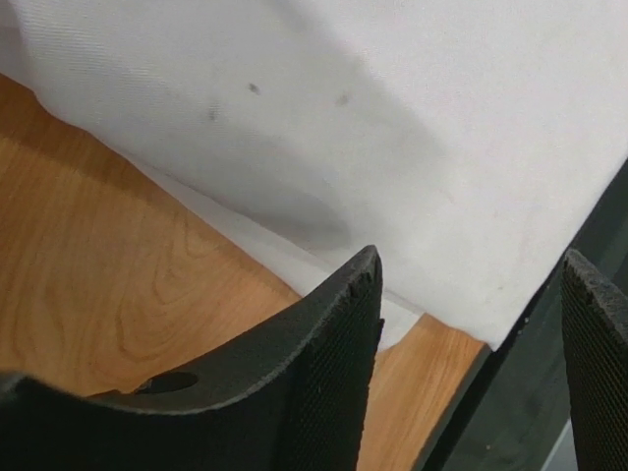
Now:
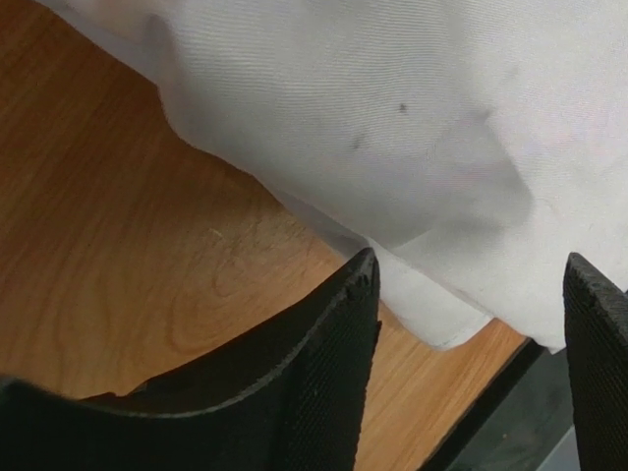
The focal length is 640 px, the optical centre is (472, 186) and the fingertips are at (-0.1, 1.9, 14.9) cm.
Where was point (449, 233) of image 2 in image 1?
[342, 218]
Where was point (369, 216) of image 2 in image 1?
[256, 201]
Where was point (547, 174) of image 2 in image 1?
[426, 157]
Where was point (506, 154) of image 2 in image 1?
[375, 137]
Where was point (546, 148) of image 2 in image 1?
[417, 132]
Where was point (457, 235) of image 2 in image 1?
[351, 220]
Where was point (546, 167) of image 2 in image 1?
[422, 150]
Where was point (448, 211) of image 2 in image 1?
[332, 194]
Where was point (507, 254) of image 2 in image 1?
[411, 241]
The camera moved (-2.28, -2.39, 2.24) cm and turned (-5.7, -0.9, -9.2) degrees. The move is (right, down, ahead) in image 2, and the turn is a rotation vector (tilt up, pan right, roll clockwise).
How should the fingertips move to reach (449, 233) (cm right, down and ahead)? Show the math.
In image 1: (342, 218)
Lens distortion: small
With the camera's turn undone = (342, 218) rotated by (5.7, 0.9, 9.2) degrees = (354, 134)
Shift in y = 134 - 233 = -99 px
Pixels from centre = 134 - 186 = -52 px
Depth = (focal length * move down - pixels from centre * move ahead) / shift = (640 * (-2.39) - (-52) * 2.24) / (-99) = (-1529.6 - (-116.48)) / (-99) = -1413.12 / (-99) = 14.3 cm
Right of the camera = (x - centre x) * depth / focal length = (449 - 472) * 14.3 / 640 = -0.5 cm
Down from the camera = (y - centre y) * depth / focal length = (233 - 186) * 14.3 / 640 = 1.1 cm
Offset = (right, down, depth) - fingertips = (-0.5, 1.1, 14.3) - (-0.1, 1.9, 14.9) = (-0.4, -0.8, -0.6) cm
Between the fingers? maybe
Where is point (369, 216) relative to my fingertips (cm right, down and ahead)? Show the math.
In image 1: (256, 201)
Lens distortion: small
With the camera's turn undone = (256, 201) rotated by (5.7, 0.9, 9.2) degrees = (271, 104)
Shift in y = 104 - 216 = -112 px
Pixels from centre = 104 - 186 = -82 px
Depth = (focal length * move down - pixels from centre * move ahead) / shift = (640 * (-2.39) - (-82) * 2.24) / (-112) = (-1529.6 - (-183.68)) / (-112) = -1345.92 / (-112) = 12.0 cm
Right of the camera = (x - centre x) * depth / focal length = (369 - 472) * 12.0 / 640 = -1.9 cm
Down from the camera = (y - centre y) * depth / focal length = (216 - 186) * 12.0 / 640 = 0.6 cm
Offset = (right, down, depth) - fingertips = (-1.9, 0.6, 12.0) - (-0.1, 1.9, 14.9) = (-1.8, -1.3, -2.9) cm
Between the fingers? no
